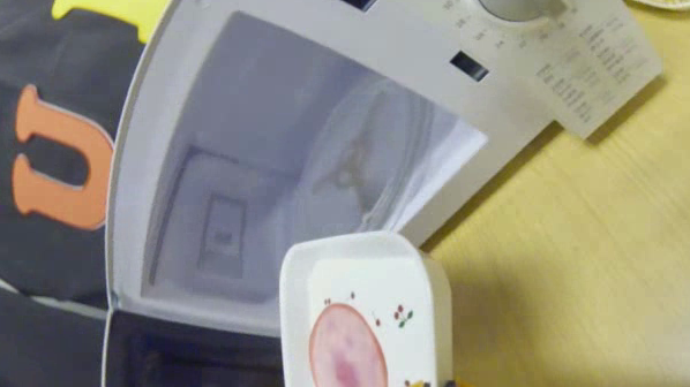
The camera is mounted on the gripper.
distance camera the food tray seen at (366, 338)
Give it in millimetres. 183
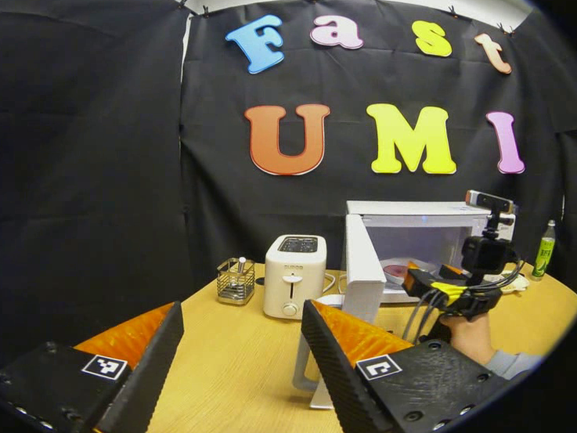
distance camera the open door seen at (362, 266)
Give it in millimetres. 202
